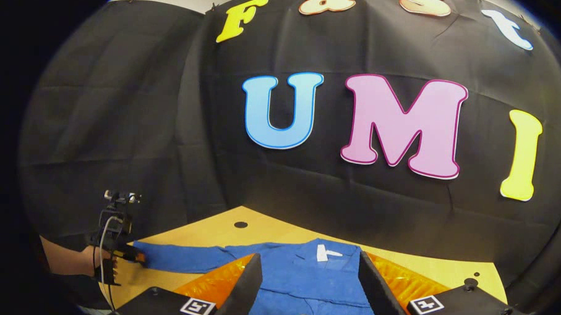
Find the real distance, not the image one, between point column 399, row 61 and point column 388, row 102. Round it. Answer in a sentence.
My estimate is 0.16 meters.
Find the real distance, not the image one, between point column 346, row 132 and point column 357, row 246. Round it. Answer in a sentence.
My estimate is 0.42 meters.
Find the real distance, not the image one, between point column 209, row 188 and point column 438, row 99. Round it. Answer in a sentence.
My estimate is 1.06 meters.
